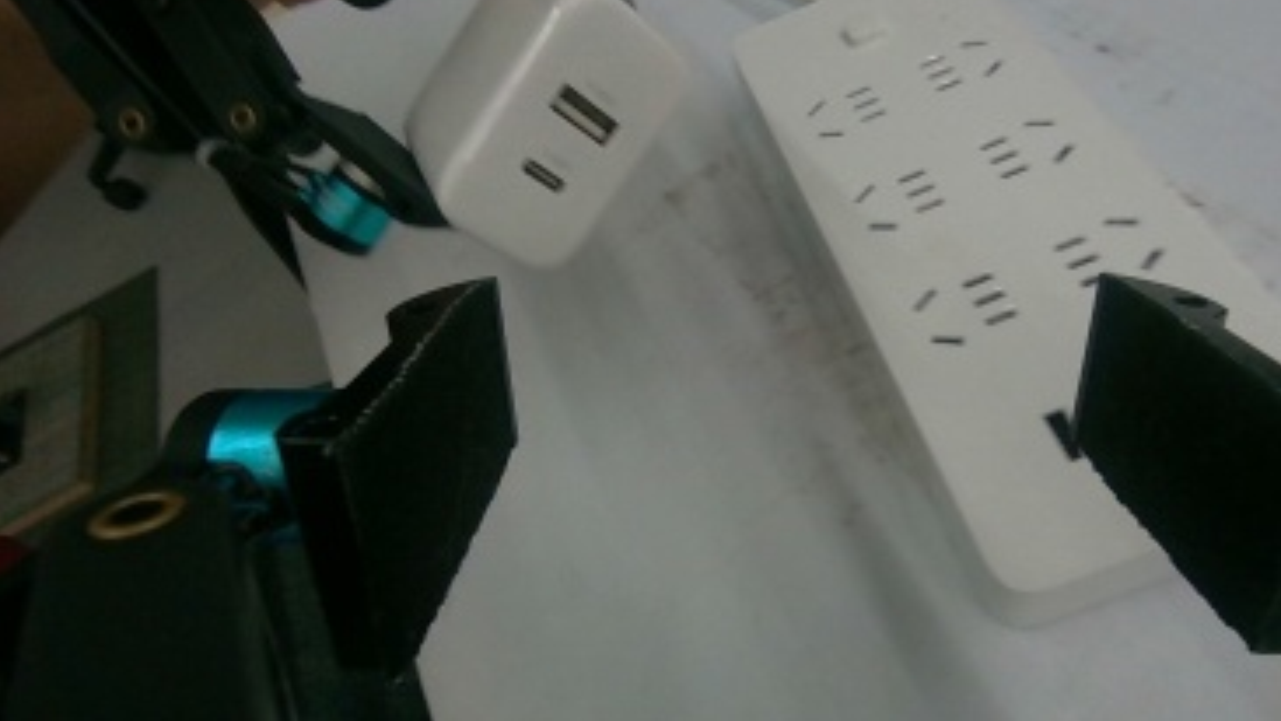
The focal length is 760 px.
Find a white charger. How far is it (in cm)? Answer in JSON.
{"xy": [547, 99], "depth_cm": 14.7}
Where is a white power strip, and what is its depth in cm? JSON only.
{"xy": [985, 197], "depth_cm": 20.7}
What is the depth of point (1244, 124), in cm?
23.3
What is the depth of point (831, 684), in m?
0.180
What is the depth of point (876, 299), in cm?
19.9
